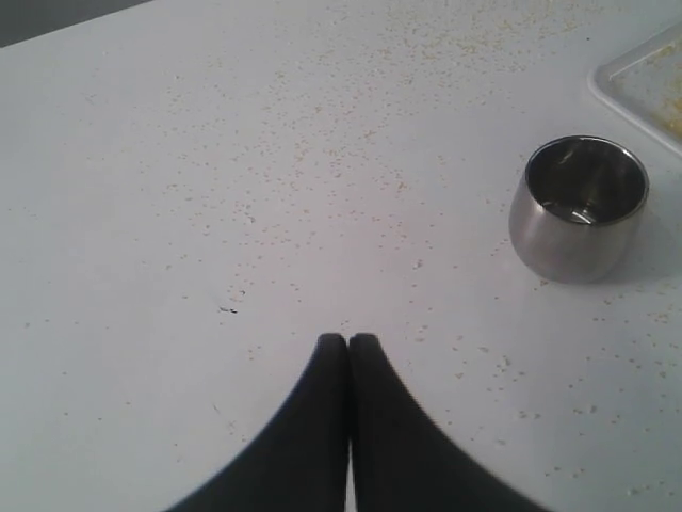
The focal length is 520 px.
Input: Work out how far pixel (153, 399) is from the small rounded steel cup near (581, 207).
Output: Somewhere around 31.1 cm.
Input: depth of pixel (188, 38)
Output: It's roughly 57.2 cm from the lens.
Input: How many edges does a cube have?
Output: A cube has 12 edges.
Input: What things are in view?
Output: A metal cup, part of a tray, scattered crumbs, a white surface and the dark gripper are in view.
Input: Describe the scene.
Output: A white surface is littered with small crumbs and specks. A shiny metal cup stands on the right, near the corner of a pale tray that also holds crumbs. The dark fingers of a gripper reach in from the bottom edge.
Input: Quick one: depth of pixel (97, 383)?
Output: Roughly 36.1 cm from the viewpoint.
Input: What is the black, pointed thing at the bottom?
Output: The gripper's fingers
